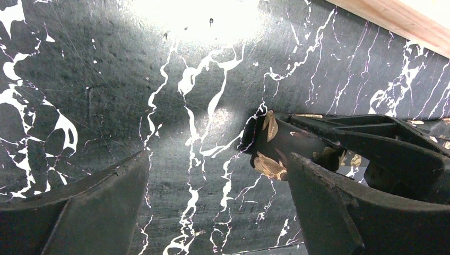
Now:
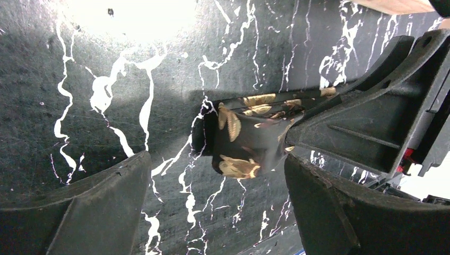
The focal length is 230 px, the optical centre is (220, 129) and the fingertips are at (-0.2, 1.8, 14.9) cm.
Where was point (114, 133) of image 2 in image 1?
[187, 112]
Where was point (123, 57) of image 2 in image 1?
[210, 56]
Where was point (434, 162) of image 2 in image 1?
out of view
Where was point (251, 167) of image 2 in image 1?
[279, 169]
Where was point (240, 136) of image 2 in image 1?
[275, 138]
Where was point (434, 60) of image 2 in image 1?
out of view
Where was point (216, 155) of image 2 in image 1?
[254, 151]
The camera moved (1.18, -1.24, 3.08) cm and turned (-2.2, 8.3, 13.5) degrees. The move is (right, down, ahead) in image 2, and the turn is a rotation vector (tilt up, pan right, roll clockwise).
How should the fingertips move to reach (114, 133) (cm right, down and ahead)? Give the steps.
Match in image 1: (187, 112)
Lens distortion: small
Corrected for the turn = (187, 112) rotated by (2.2, -8.3, -13.5) degrees = (148, 115)
Disparity in x = 148 - 114 = 34 px
Pixels from centre = 148 - 220 = -72 px
Depth = (focal length * move right - pixels from centre * move ahead) / disparity = (230 * 1.18 - (-72) * 3.08) / 34 = (271.4 - (-221.76)) / 34 = 493.16 / 34 = 14.5 cm
Right of the camera = (x - centre x) * depth / focal length = (114 - 220) * 14.5 / 230 = -6.7 cm
Down from the camera = (y - centre y) * depth / focal length = (133 - 129) * 14.5 / 230 = 0.3 cm
Offset = (right, down, depth) - fingertips = (-6.7, 0.3, 14.5) - (-0.2, 1.8, 14.9) = (-6.5, -1.5, -0.4) cm
Between the fingers? no
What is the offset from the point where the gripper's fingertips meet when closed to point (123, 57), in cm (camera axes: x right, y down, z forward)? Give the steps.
Match in image 1: (210, 56)
Lens distortion: small
Corrected for the turn = (210, 56) rotated by (2.2, -8.3, -13.5) degrees = (158, 53)
Disparity in x = 158 - 123 = 35 px
Pixels from centre = 158 - 220 = -62 px
Depth = (focal length * move right - pixels from centre * move ahead) / disparity = (230 * 1.18 - (-62) * 3.08) / 35 = (271.4 - (-190.96)) / 35 = 462.36 / 35 = 13.2 cm
Right of the camera = (x - centre x) * depth / focal length = (123 - 220) * 13.2 / 230 = -5.6 cm
Down from the camera = (y - centre y) * depth / focal length = (57 - 129) * 13.2 / 230 = -4.1 cm
Offset = (right, down, depth) - fingertips = (-5.6, -4.1, 13.2) - (-0.2, 1.8, 14.9) = (-5.4, -5.9, -1.7) cm
Between the fingers? no
